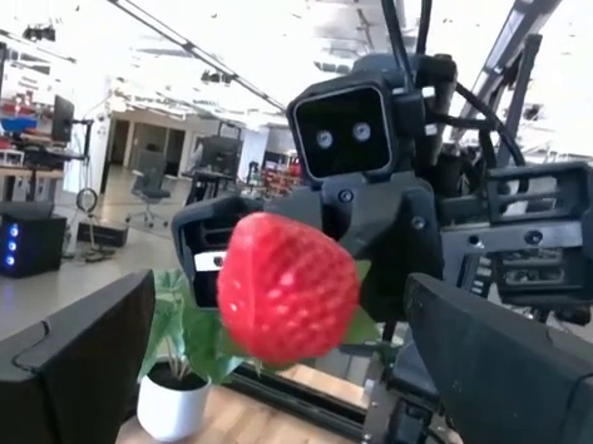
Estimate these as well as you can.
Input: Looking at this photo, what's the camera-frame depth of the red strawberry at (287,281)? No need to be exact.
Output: 86 mm.
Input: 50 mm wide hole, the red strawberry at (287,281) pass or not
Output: Yep.
